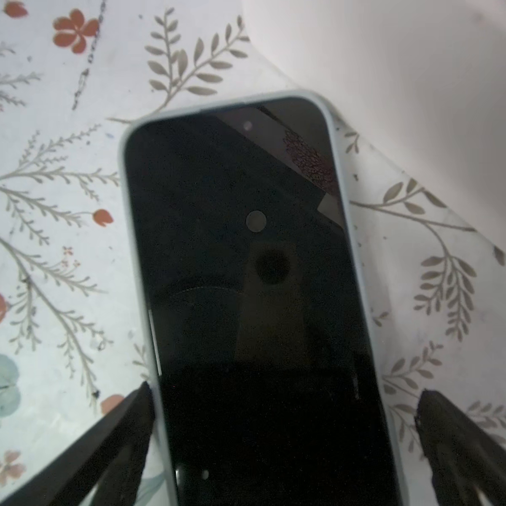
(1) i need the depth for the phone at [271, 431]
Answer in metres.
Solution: 0.09 metres.
